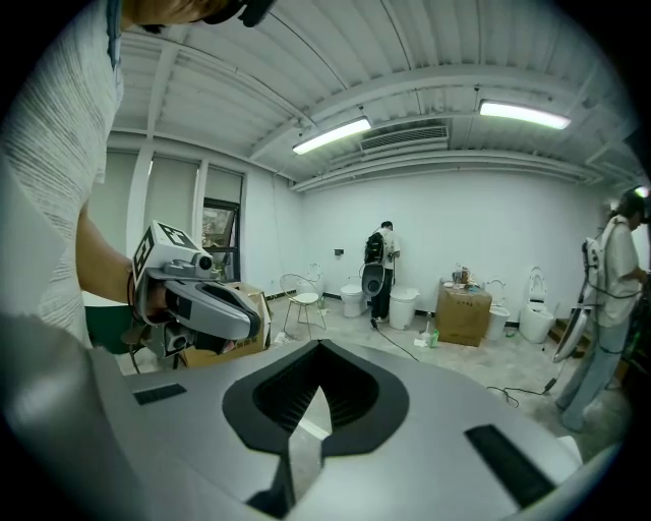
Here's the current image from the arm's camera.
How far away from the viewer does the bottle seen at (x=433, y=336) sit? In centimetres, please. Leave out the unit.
137.9
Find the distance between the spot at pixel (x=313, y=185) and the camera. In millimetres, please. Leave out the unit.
2971
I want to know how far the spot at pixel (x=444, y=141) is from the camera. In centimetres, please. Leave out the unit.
141.1
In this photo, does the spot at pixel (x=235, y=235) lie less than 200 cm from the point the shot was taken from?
no
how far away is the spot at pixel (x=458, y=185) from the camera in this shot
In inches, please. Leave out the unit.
69.8
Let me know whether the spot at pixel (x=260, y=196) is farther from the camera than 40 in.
yes
